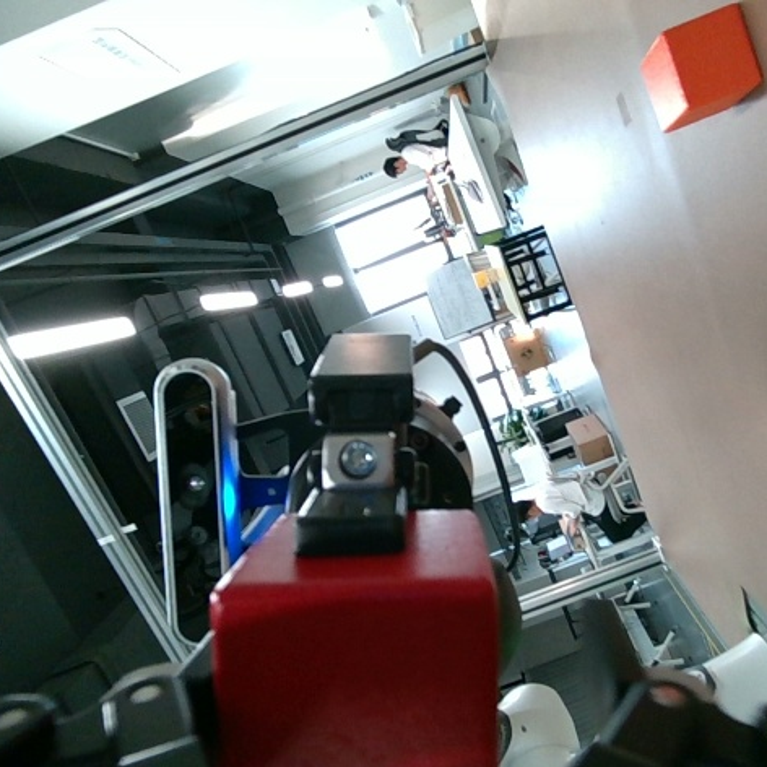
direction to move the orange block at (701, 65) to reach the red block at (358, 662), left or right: left
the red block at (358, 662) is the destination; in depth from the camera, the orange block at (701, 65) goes closer
